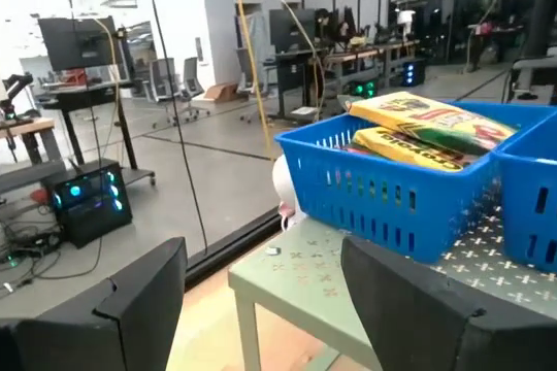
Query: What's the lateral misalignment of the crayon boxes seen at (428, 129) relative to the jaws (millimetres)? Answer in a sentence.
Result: The left-right offset of the crayon boxes seen at (428, 129) with respect to the end effector is 114 millimetres right.
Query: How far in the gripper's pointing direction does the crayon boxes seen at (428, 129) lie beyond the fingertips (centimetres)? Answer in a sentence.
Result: The forward distance from the fingertips along the tool axis to the crayon boxes seen at (428, 129) is 11.8 centimetres.
